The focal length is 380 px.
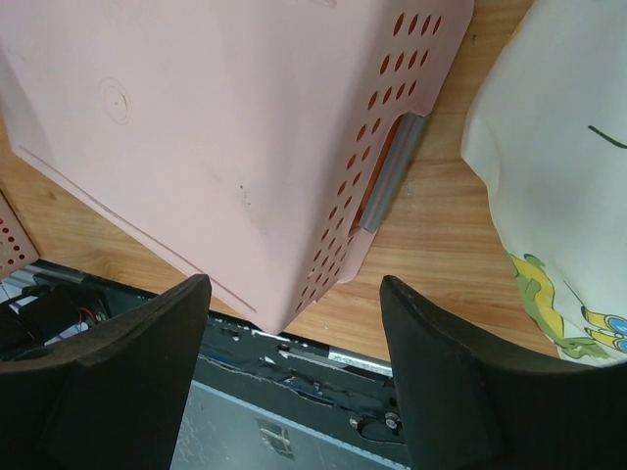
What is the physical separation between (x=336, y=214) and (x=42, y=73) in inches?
7.98

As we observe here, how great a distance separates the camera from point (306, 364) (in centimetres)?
36.3

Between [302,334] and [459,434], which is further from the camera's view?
[302,334]

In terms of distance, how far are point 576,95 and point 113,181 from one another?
0.819ft

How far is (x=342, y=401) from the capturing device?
1.175 feet

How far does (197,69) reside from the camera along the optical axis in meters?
0.167

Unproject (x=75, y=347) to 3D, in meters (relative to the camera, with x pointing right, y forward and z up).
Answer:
(-0.049, 0.078, -0.024)

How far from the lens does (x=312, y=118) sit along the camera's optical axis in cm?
14.9

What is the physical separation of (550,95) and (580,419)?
0.455ft

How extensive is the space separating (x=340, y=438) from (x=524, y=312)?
24.2cm

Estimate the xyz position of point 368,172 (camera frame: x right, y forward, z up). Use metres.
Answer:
(0.030, 0.199, 0.031)

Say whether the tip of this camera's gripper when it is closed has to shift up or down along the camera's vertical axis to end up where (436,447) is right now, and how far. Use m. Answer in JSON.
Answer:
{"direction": "down", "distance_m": 0.028}

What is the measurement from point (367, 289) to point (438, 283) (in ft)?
0.176

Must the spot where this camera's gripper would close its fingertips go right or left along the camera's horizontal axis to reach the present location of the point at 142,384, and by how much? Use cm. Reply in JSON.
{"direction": "left", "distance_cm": 3.3}

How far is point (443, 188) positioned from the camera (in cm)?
22.2

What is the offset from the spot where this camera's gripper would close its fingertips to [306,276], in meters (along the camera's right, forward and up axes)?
(0.004, 0.058, -0.004)

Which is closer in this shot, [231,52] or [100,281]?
[231,52]

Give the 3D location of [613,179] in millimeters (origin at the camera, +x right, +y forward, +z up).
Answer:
(109, 136, 19)

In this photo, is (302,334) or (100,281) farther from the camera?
(100,281)

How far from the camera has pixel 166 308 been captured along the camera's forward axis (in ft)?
0.341

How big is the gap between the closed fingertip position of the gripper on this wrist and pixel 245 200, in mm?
58

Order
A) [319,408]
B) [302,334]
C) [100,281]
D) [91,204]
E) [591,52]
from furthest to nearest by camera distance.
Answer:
[100,281] > [319,408] > [302,334] > [91,204] > [591,52]

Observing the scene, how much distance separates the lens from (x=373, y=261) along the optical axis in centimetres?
27.0

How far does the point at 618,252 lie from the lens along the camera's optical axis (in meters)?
0.143

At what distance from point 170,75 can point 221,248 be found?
0.092 meters

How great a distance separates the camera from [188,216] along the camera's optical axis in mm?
219

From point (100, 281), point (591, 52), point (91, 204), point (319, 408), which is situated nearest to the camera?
point (591, 52)
